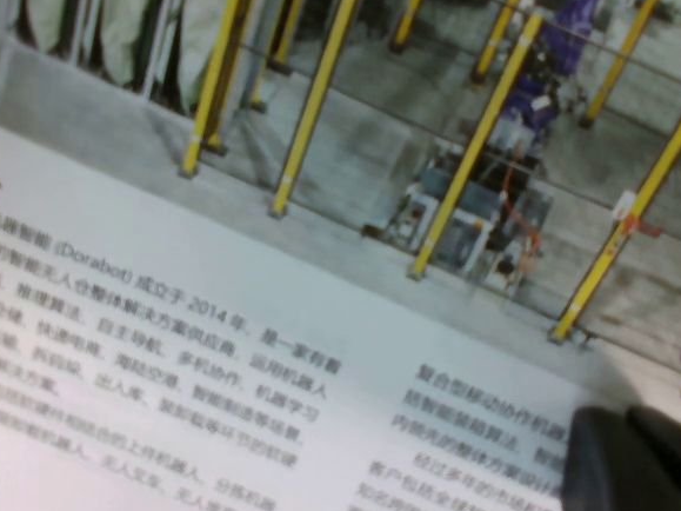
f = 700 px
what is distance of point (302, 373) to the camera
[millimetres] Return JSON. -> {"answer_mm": 127}
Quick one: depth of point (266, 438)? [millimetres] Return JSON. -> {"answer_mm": 131}
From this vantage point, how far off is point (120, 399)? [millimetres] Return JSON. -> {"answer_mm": 132}
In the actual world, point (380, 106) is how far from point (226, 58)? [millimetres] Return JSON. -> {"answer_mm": 26}
